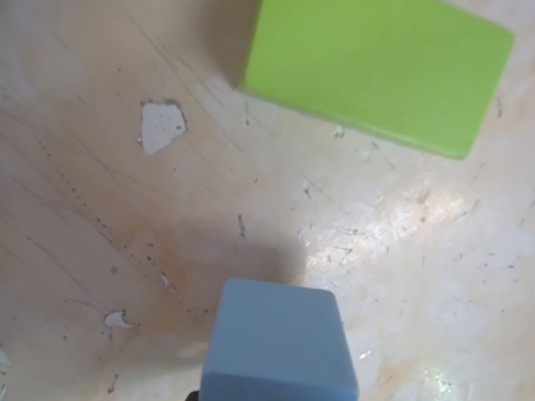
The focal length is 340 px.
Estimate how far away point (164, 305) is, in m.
0.10
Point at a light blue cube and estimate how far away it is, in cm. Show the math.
Location: (280, 393)
Edges: (201, 377), (357, 398)
Size in pixels = √((357 - 201)² + (398 - 377)²) = 157 px
Real size ≈ 3.1 cm
Depth = focal length · real size / size in pixels = 340 · 3.1 / 157 = 6.7 cm
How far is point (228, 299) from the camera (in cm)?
8.6
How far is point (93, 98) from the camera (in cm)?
8.2
